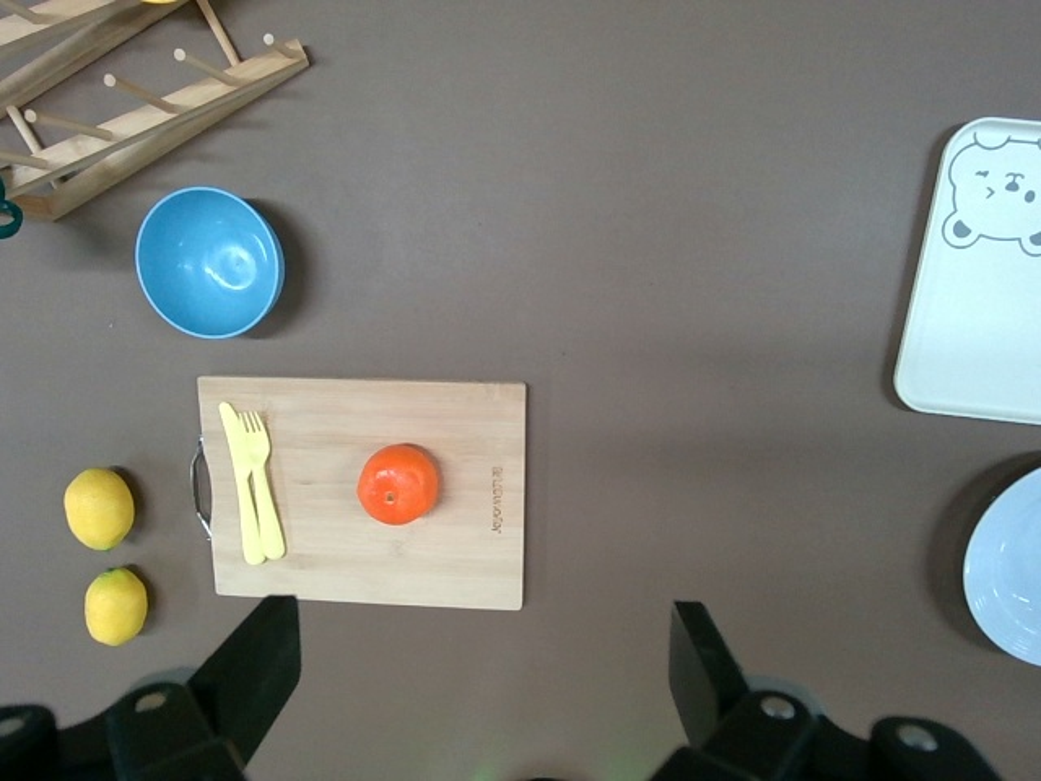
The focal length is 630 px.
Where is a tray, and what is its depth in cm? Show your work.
Position in the image: (970, 349)
Endpoints: (967, 126), (967, 415)
Span in pixels = 415 - 126 = 289 px
Physical span ~ 26.3 cm
Distance = focal length * physical span / span in pixels = 630 * 26.3 / 289 = 57.3 cm
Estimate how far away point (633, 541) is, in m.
0.64
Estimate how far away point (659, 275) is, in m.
0.59
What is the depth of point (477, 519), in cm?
64.0
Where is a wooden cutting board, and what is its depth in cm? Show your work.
Position in the image: (457, 557)
Endpoints: (212, 488), (523, 497)
Span in pixels = sqrt((523 - 212)**2 + (497 - 488)**2) = 311 px
Physical span ~ 32.1 cm
Distance = focal length * physical span / span in pixels = 630 * 32.1 / 311 = 65.0 cm
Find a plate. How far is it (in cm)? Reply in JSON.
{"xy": [1002, 557], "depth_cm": 61.8}
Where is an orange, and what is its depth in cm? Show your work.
Position in the image: (399, 480)
Endpoints: (362, 502), (434, 465)
Span in pixels = sqrt((434 - 362)**2 + (502 - 465)**2) = 81 px
Physical span ~ 7.5 cm
Distance = focal length * physical span / span in pixels = 630 * 7.5 / 81 = 58.3 cm
